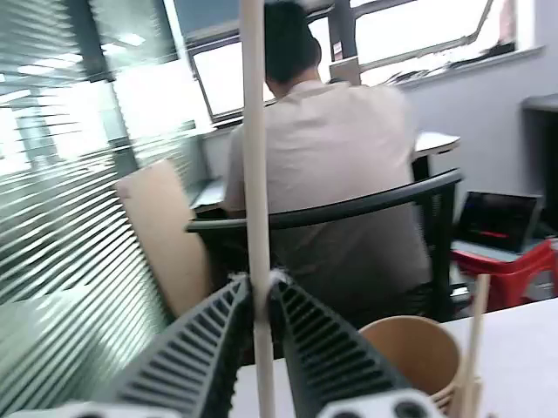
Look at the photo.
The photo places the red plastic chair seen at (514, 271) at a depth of 1.22 metres.
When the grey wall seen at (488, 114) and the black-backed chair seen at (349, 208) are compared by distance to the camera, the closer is the black-backed chair.
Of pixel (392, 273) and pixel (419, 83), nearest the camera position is pixel (392, 273).
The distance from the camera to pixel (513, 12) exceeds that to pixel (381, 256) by 1.12 metres.
